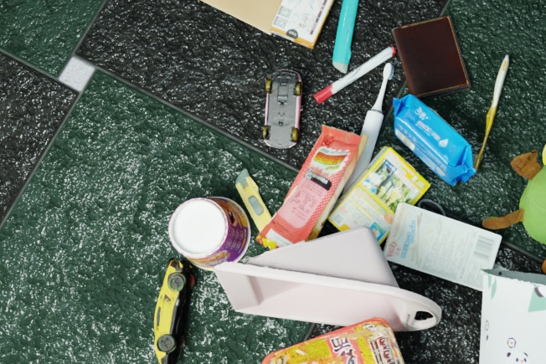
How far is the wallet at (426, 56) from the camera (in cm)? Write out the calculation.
Edge pixels: (420, 21), (442, 94)
Actual span ≈ 11.6 cm
Span in the image = √((442 - 420)² + (94 - 21)²) = 76 px
Focal length ≈ 770 px
Distance = focal length × actual span / span in the image = 770 × 11.6 / 76 = 117.5 cm
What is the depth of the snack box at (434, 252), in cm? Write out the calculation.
Edge pixels: (389, 230), (493, 265)
Actual span ≈ 15.8 cm
Span in the image = √((493 - 389)² + (265 - 230)²) = 110 px
Distance = focal length × actual span / span in the image = 770 × 15.8 / 110 = 110.6 cm
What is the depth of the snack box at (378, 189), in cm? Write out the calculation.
Edge pixels: (402, 156), (338, 230)
Actual span ≈ 14.3 cm
Span in the image = √((402 - 338)² + (230 - 156)²) = 98 px
Distance = focal length × actual span / span in the image = 770 × 14.3 / 98 = 112.4 cm
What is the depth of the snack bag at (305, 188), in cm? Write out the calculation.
Edge pixels: (342, 130), (271, 249)
Actual span ≈ 20.1 cm
Span in the image = √((342 - 271)² + (249 - 130)²) = 139 px
Distance = focal length × actual span / span in the image = 770 × 20.1 / 139 = 111.3 cm
